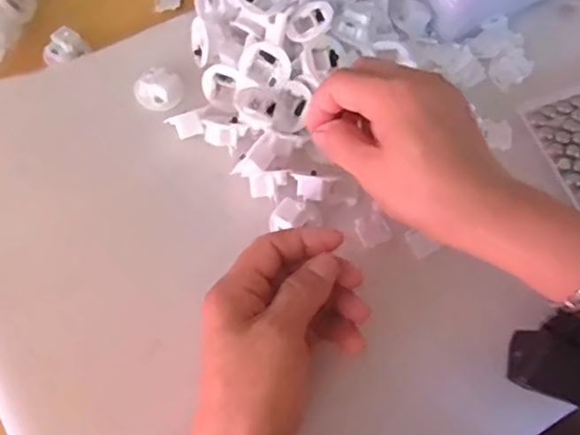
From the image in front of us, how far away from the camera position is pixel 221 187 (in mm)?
399

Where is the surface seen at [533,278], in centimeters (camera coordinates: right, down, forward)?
(12.6, 3.2, 30.3)

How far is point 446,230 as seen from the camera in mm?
306

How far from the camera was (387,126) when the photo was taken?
308 mm

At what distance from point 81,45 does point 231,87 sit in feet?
0.400

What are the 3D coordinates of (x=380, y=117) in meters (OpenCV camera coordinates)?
(0.047, -0.050, 0.312)

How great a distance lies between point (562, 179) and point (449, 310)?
12.0 cm

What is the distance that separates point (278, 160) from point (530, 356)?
0.633 ft

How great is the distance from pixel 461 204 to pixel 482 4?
199mm

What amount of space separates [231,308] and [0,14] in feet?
0.930

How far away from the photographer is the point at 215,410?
0.899ft

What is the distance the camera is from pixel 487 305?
35.5cm

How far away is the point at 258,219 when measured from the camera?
38.8 cm

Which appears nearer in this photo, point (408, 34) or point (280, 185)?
point (280, 185)

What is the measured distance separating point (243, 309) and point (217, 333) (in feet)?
0.059

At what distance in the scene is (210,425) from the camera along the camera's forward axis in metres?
0.273

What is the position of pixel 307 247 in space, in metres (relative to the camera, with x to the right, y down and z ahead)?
(0.010, 0.017, 0.328)

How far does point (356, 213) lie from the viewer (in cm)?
38.2

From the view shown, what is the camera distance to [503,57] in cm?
43.5
